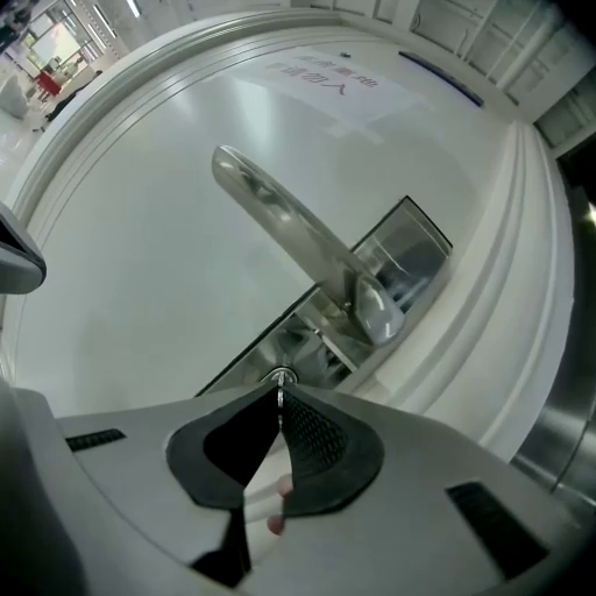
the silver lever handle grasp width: 20mm
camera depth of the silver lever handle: 72mm
